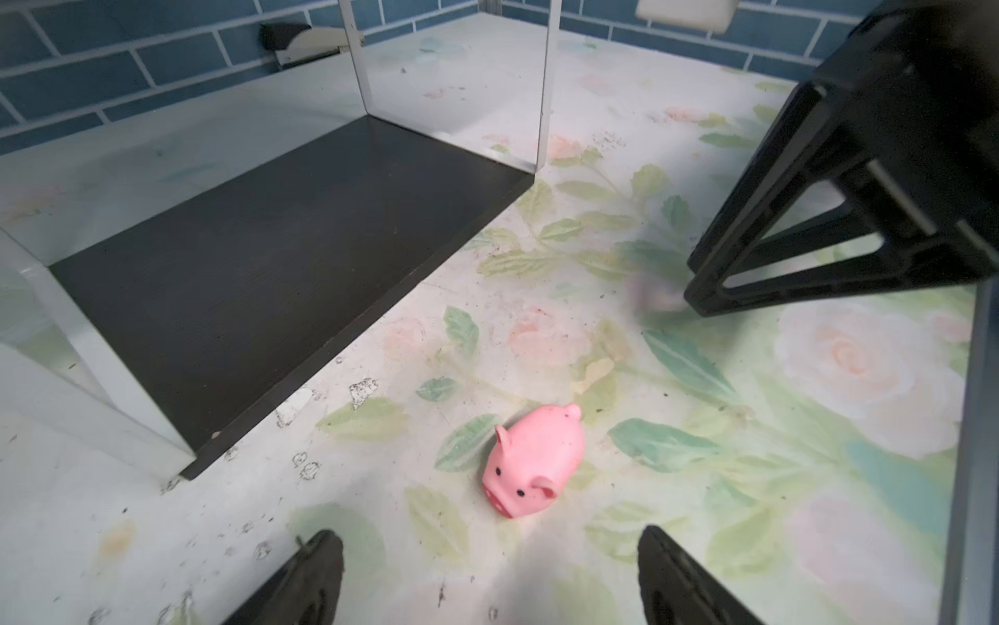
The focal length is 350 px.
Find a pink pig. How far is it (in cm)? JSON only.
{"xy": [536, 457], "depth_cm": 14.0}
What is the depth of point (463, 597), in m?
0.128
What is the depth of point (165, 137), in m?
0.334
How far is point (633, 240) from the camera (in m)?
0.245
